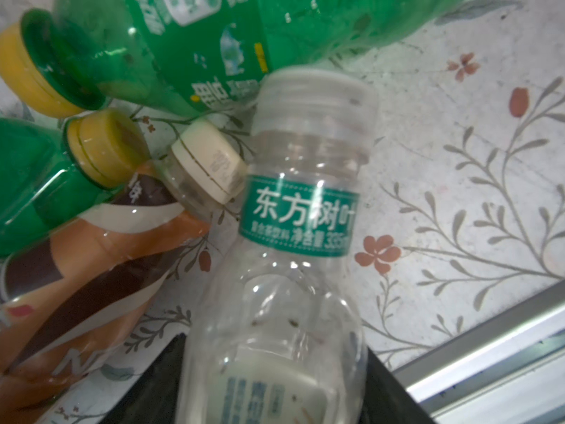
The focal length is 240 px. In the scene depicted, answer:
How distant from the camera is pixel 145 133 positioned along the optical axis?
11.8cm

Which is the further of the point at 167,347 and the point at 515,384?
the point at 515,384

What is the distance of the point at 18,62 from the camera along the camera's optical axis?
7.3 cm

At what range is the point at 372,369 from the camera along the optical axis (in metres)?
0.08

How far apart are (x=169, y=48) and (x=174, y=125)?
5.9 centimetres

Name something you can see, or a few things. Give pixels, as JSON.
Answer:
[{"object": "clear bottle", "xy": [295, 265]}]

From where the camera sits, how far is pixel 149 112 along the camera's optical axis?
0.12m

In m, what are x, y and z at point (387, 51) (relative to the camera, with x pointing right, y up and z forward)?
(0.044, 0.064, 0.106)

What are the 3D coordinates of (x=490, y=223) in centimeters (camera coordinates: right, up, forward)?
(9.0, -0.5, 11.1)

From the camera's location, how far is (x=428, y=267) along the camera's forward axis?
11.5cm

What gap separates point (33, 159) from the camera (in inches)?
3.70

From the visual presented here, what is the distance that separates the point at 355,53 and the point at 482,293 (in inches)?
4.55

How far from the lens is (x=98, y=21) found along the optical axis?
0.06m

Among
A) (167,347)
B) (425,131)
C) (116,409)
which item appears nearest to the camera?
(116,409)

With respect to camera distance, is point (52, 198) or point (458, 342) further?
point (458, 342)

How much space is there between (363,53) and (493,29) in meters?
0.05

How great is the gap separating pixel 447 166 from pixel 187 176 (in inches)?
4.32

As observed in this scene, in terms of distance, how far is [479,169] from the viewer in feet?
0.36
